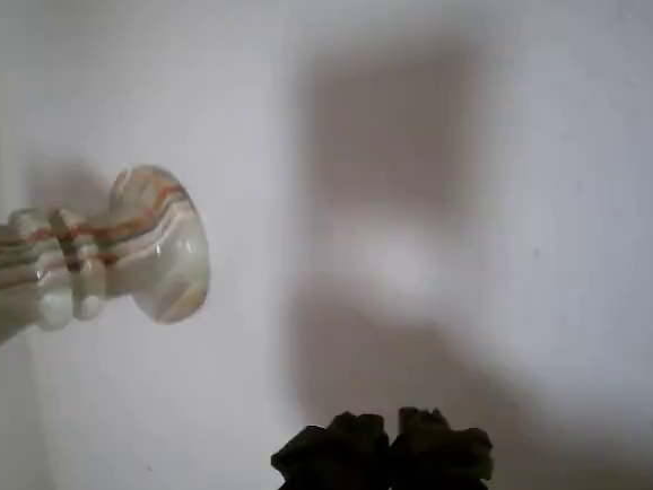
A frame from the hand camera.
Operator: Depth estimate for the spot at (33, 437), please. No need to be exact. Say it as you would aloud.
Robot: forty centimetres
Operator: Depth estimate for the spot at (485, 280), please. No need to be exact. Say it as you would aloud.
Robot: eleven centimetres
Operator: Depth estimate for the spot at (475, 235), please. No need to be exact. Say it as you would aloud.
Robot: eleven centimetres
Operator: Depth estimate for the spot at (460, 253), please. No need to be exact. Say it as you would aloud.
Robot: eleven centimetres
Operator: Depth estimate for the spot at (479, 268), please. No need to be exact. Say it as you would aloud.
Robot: eleven centimetres
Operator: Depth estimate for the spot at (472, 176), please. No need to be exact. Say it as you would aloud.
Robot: ten centimetres
